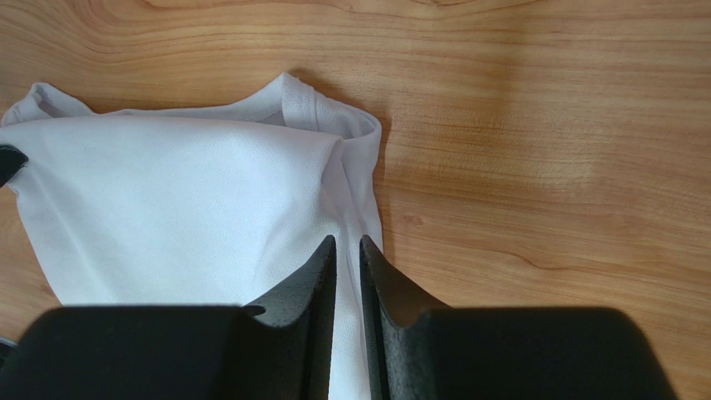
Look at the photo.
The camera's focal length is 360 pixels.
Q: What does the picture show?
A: A folded white cloth lies on a wood-grain surface, with a dark gripper's two fingers in front of it and a dark object partly visible at the left edge.
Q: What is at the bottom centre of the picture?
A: The gripper's two dark fingers
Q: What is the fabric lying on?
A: A wood-grain surface
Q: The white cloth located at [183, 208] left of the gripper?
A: Yes
